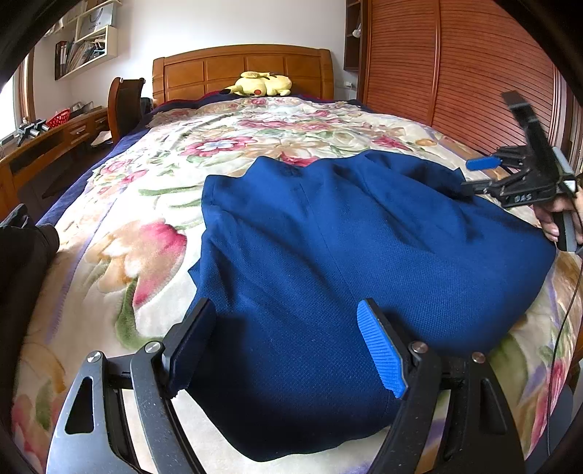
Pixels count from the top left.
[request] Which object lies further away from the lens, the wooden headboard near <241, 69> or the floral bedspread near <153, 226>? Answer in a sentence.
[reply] The wooden headboard is farther.
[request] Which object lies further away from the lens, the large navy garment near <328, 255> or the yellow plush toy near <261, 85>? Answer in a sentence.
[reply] The yellow plush toy is farther.
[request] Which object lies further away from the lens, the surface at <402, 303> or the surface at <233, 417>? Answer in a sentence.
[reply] The surface at <402, 303> is farther.
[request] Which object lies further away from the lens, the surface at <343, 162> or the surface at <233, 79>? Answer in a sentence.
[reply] The surface at <233, 79> is farther.
